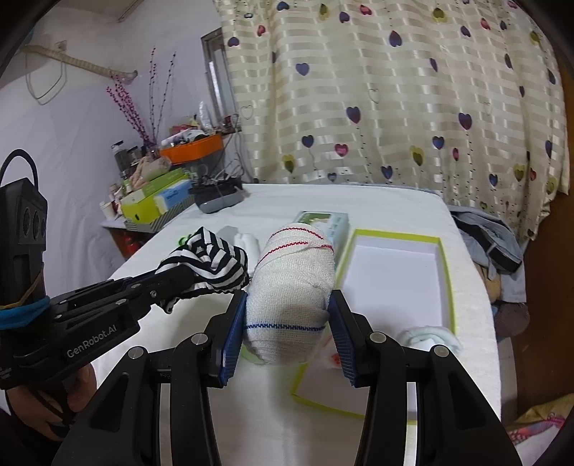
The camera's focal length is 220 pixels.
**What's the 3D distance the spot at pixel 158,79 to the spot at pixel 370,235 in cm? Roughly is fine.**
123 centimetres

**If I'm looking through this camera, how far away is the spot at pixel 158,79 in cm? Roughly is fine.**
77 centimetres

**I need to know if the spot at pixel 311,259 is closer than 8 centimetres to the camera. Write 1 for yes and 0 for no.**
0

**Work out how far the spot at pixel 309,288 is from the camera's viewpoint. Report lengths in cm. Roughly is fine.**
10 centimetres

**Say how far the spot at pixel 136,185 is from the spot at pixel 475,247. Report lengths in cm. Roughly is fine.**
141 centimetres

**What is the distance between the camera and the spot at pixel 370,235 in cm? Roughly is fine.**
35 centimetres

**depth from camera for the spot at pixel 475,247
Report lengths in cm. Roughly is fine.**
48 centimetres

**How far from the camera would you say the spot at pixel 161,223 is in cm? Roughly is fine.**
64 centimetres

